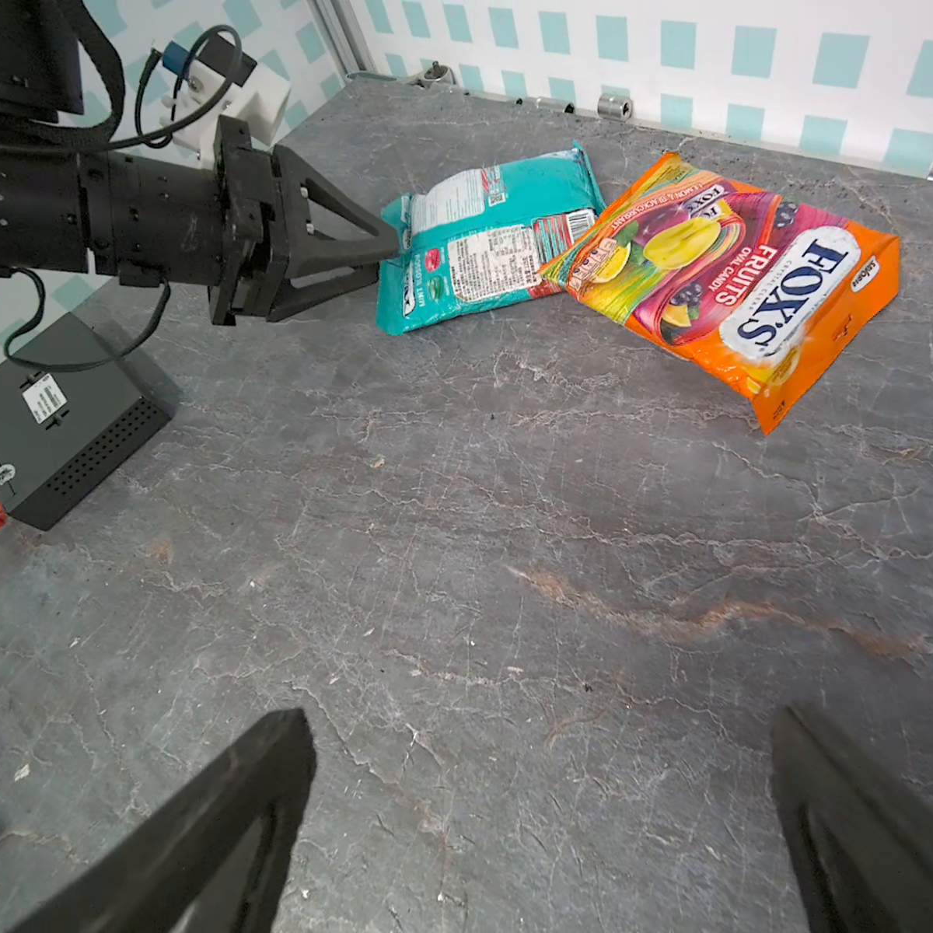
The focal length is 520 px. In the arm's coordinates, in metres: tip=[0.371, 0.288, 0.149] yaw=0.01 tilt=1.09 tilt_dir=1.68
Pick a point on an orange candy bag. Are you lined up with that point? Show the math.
Orange candy bag: at (744, 277)
Spot straight below the gripper: (609, 803)
Offset right in the image ≈ 0.096 m
Offset up in the image ≈ 0.237 m
Image right, in the arm's axes = (cos(yaw), sin(yaw)) = (cos(0.01), sin(0.01)) = (1.000, 0.010)
Image up, in the arm's axes = (-sin(yaw), cos(yaw)) = (-0.010, 1.000)
Move = offset right × image right + offset up × image up = 0.096 × (1.000, 0.010) + 0.237 × (-0.010, 1.000) = (0.094, 0.238) m
New position = tip + move = (0.371, 0.288) + (0.094, 0.238) = (0.465, 0.526) m
Length of the move = √(0.094² + 0.238²) = 0.256 m
Lined up (within 0.02 m)? 0.256 ≥ 0.02, so no
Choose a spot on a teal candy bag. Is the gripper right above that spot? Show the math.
Teal candy bag: at (500, 218)
Spot straight below the gripper: (609, 803)
Offset right in the image ≈ -0.050 m
Offset up in the image ≈ 0.321 m
Image right, in the arm's axes = (cos(yaw), sin(yaw)) = (cos(0.01), sin(0.01)) = (1.000, 0.010)
Image up, in the arm's axes = (-sin(yaw), cos(yaw)) = (-0.010, 1.000)
Move = offset right × image right + offset up × image up = -0.050 × (1.000, 0.010) + 0.321 × (-0.010, 1.000) = (-0.053, 0.321) m
New position = tip + move = (0.371, 0.288) + (-0.053, 0.321) = (0.318, 0.609) m
Length of the move = √((-0.053)² + 0.321²) = 0.325 m
Lined up (within 0.02 m)? 0.325 ≥ 0.02, so no
